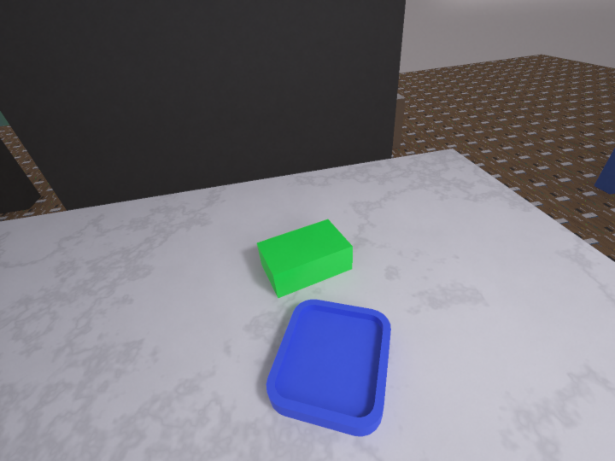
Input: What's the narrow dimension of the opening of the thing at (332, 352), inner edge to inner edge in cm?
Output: 7.6 centimeters.
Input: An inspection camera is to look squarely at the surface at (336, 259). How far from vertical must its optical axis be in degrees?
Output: 90°.
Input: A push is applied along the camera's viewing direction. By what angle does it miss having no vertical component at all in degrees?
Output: 38°.
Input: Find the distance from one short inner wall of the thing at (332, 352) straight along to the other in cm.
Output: 8.8 centimeters.
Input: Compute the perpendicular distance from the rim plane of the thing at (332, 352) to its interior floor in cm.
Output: 0.8 centimeters.
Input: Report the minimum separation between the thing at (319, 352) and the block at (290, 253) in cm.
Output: 2.8 centimeters.
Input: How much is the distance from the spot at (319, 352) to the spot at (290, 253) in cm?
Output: 10.4 centimeters.
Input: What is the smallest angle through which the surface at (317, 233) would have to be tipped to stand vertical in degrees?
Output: 90°.
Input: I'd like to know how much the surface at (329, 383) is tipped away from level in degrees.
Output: 0°.
